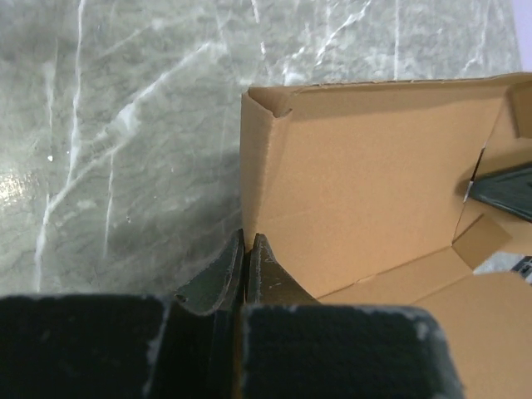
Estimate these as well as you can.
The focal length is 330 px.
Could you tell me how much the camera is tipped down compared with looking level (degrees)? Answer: 55°.
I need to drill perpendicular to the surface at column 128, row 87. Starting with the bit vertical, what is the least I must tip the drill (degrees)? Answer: 0°.
